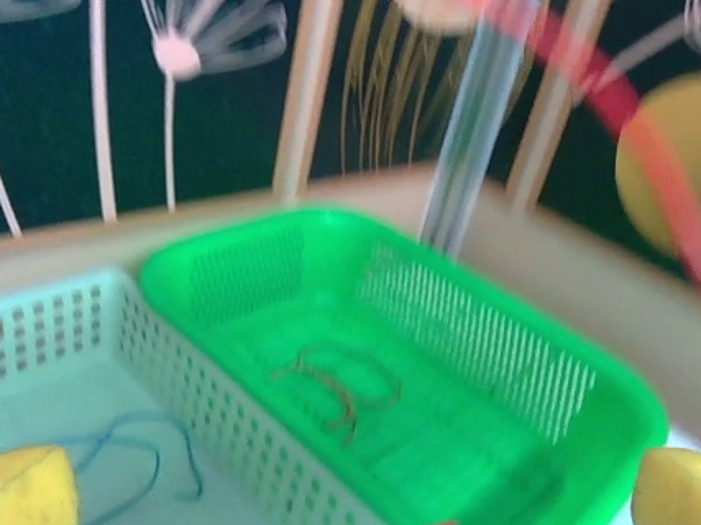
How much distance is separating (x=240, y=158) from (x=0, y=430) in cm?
28.8

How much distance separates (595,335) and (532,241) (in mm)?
127

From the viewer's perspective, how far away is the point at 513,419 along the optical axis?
22.24 inches

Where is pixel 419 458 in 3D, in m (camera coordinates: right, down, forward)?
(0.055, 0.155, 0.519)

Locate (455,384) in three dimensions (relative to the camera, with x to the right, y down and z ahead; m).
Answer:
(0.095, 0.111, 0.594)

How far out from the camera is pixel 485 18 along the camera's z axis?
2.331 ft

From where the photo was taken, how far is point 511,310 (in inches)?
21.99

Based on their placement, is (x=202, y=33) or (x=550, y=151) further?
(x=550, y=151)

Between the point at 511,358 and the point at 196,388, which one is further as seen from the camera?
the point at 511,358

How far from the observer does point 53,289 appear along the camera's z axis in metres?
0.479

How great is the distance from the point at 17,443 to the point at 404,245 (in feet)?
1.177

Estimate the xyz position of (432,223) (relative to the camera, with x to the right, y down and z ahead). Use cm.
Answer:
(10.5, -5.0, 83.7)

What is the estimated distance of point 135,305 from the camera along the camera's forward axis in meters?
0.499

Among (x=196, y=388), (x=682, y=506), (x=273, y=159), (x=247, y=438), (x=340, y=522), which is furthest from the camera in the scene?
(x=273, y=159)

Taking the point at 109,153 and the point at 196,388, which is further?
the point at 109,153

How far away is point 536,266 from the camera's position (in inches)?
30.35

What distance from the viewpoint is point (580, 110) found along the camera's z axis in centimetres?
69.1

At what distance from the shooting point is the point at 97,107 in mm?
469

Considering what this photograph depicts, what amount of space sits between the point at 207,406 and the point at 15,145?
22.5 centimetres

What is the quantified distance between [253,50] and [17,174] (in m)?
0.209

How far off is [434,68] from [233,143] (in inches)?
10.12

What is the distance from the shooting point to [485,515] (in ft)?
1.592

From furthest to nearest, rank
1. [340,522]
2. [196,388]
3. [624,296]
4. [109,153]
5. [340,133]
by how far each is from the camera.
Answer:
[624,296], [340,133], [109,153], [196,388], [340,522]
